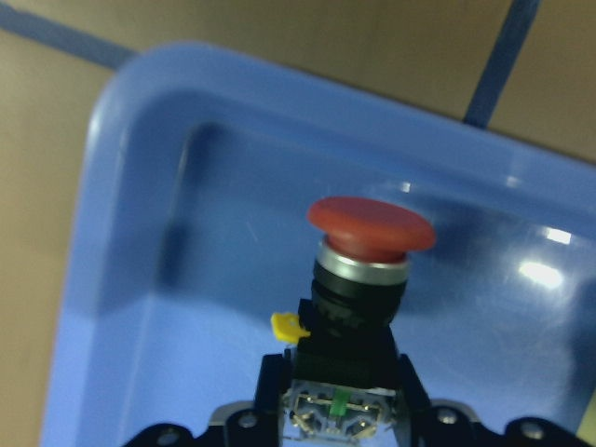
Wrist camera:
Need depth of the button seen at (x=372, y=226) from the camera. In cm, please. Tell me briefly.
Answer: It's roughly 12.7 cm from the lens.
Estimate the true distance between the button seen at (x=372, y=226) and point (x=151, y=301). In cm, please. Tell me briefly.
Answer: About 13.0 cm, straight-line.
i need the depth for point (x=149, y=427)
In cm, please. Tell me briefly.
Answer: 10.8 cm, roughly.
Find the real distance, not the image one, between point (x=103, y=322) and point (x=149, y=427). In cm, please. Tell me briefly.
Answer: Somewhere around 9.0 cm.
